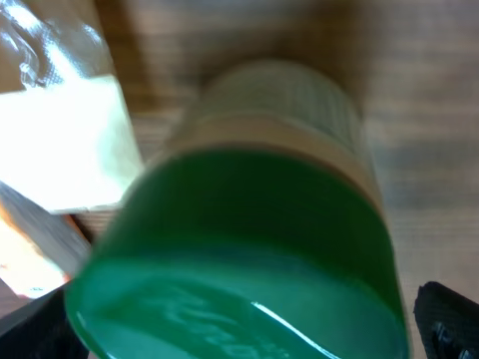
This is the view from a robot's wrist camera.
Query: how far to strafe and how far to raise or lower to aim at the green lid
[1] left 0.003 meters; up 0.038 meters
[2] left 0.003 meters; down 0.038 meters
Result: [1] left 0.003 meters; up 0.038 meters
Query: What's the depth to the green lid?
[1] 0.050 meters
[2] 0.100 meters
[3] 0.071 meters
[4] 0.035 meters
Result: [1] 0.050 meters
